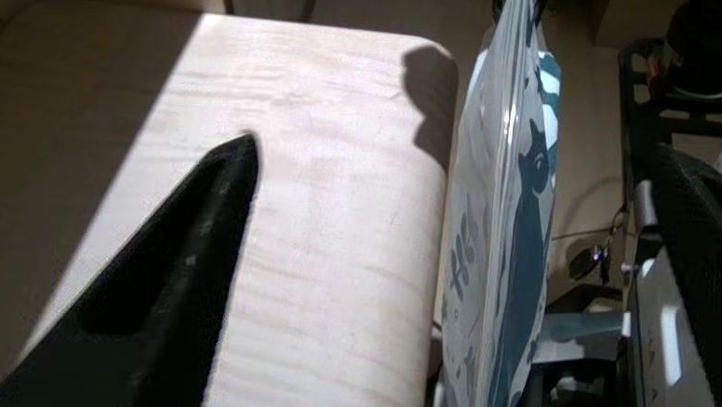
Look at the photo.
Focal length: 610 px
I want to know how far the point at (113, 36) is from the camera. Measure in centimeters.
I'd say 48.5 centimeters.

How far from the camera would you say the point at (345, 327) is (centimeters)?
33.8 centimeters.

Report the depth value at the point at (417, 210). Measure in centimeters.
It's 38.7 centimeters away.

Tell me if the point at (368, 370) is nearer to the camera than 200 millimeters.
No

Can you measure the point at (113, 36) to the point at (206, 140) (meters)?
~0.141 meters

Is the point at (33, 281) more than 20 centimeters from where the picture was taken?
Yes

